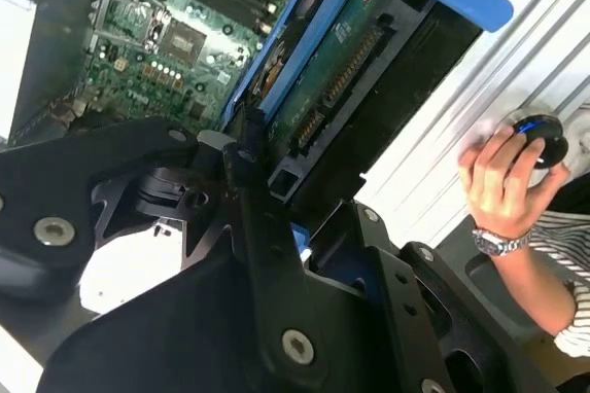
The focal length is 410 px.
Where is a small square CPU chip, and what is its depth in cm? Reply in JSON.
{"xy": [181, 42], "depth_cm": 44.7}
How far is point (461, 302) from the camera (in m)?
0.105
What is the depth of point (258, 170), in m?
0.114
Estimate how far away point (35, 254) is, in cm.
6.4
